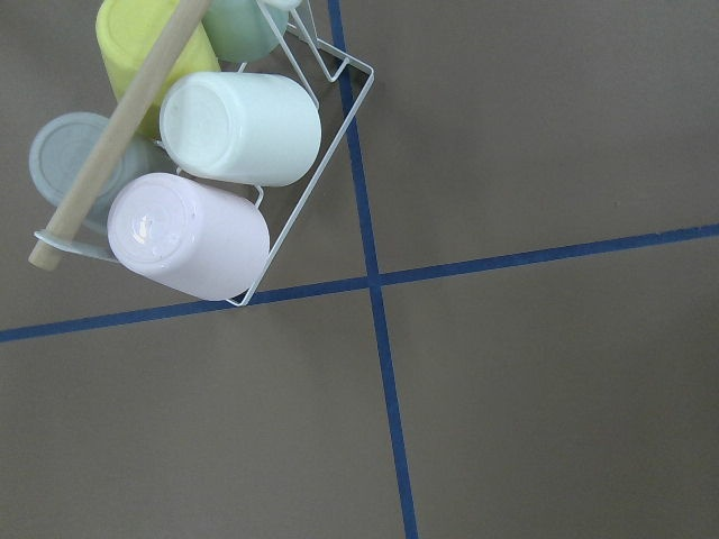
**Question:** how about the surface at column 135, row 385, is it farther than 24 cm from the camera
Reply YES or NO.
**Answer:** YES

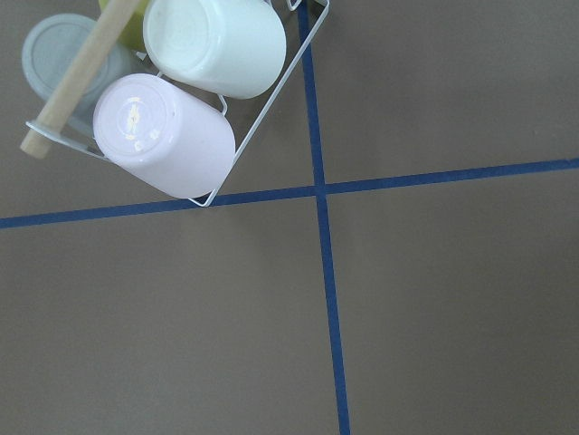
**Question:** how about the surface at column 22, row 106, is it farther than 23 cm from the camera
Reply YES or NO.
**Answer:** YES

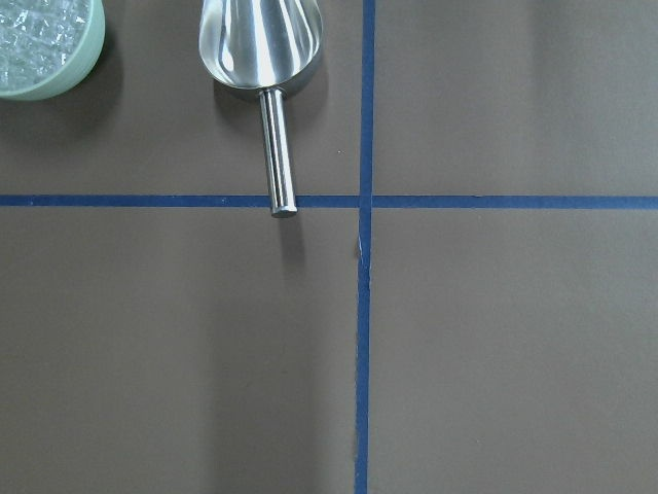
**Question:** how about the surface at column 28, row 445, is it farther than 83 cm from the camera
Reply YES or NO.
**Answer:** NO

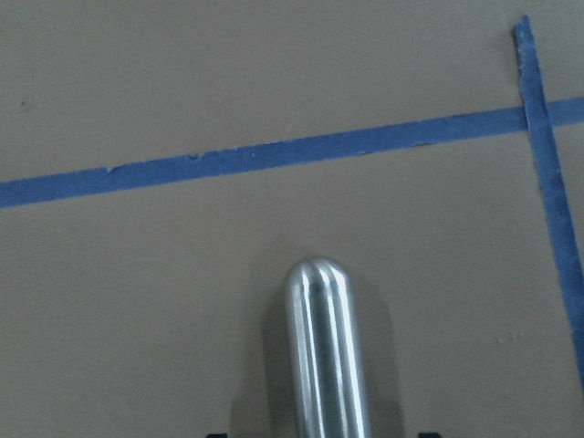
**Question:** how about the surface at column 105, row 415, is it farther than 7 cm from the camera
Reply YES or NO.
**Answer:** YES

